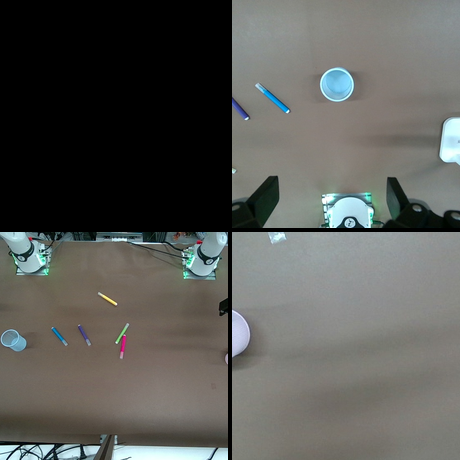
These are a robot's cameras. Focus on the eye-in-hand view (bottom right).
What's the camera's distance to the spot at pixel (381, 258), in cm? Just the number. 51.5
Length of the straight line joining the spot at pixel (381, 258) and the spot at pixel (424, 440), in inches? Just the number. 13.1
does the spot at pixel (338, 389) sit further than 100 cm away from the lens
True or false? False.
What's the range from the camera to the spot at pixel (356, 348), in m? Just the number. 0.547
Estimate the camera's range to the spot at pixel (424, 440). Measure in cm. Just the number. 57.9
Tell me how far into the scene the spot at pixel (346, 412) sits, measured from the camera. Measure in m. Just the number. 0.571
